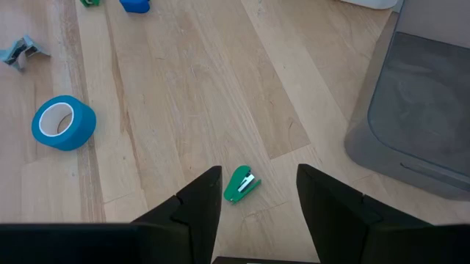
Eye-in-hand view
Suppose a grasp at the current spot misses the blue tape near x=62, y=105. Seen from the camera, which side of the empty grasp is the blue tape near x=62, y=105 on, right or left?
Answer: left
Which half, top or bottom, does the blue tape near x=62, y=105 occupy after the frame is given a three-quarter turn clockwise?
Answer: bottom
